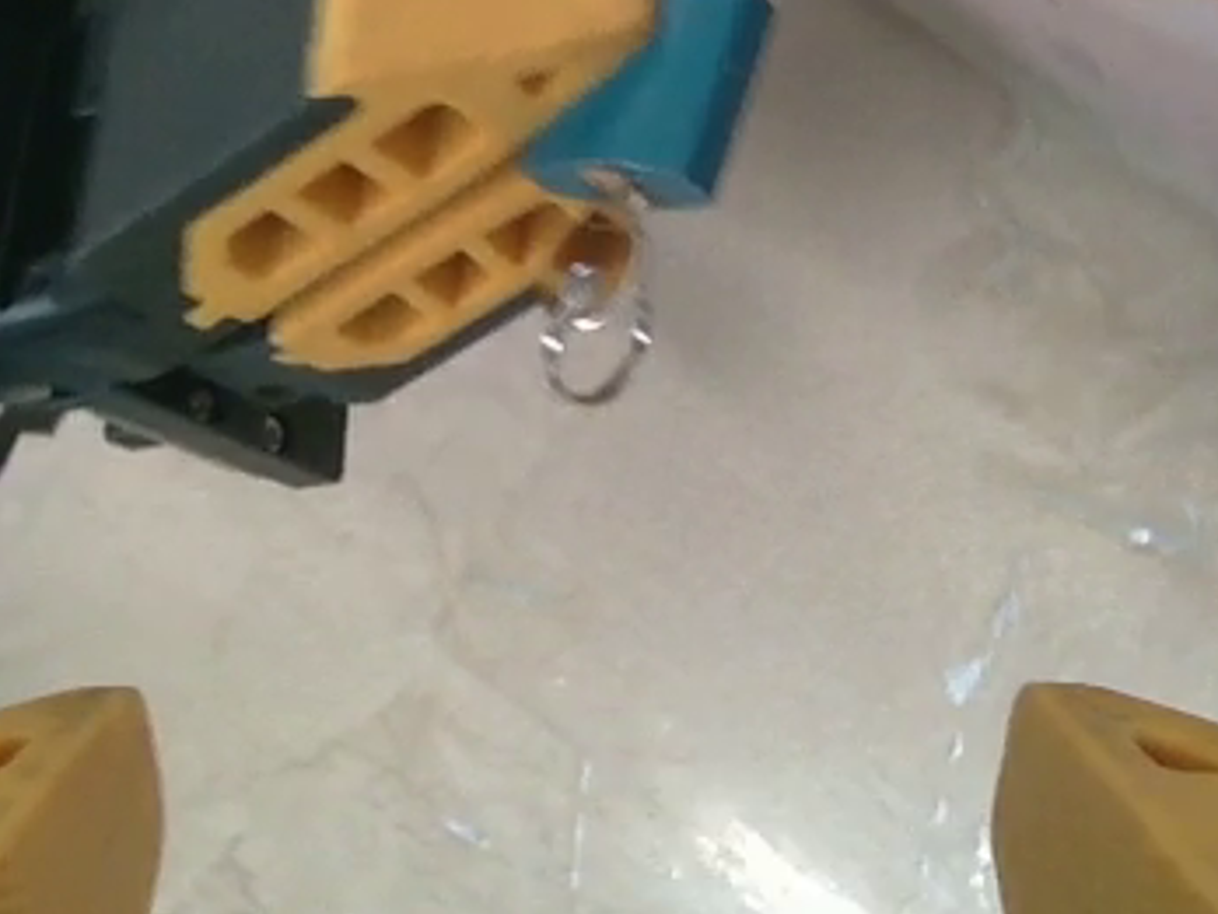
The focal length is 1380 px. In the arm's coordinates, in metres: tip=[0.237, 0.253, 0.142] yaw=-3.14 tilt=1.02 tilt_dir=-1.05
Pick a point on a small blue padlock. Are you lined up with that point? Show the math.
Small blue padlock: pixel (673, 92)
Spot straight below the gripper: (1181, 766)
Error right in the picture ≈ -0.015 m
Error up in the picture ≈ 0.069 m
Picture right, in the arm's axes = (cos(yaw), sin(yaw)) = (cos(-3.14), sin(-3.14)) = (-1.000, -0.002)
Picture up, in the arm's axes = (-sin(yaw), cos(yaw)) = (0.002, -1.000)
Move = error right × picture right + error up × picture up = -0.015 × (-1.000, -0.002) + 0.069 × (0.002, -1.000) = (0.015, -0.069) m
Target = tip + move = (0.237, 0.253) + (0.015, -0.069) = (0.252, 0.184) m
Distance to move = √(0.015² + (-0.069)²) = 0.071 m
Lined up (within 0.02 m)? 0.071 ≥ 0.02, so no
